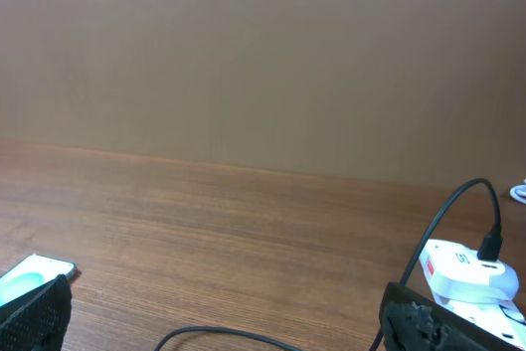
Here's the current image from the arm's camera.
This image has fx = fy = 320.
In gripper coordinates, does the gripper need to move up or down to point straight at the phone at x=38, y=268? Down.
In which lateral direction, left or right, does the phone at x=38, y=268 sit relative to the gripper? Left.
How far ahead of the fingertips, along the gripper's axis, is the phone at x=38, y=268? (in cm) 21.1 cm.
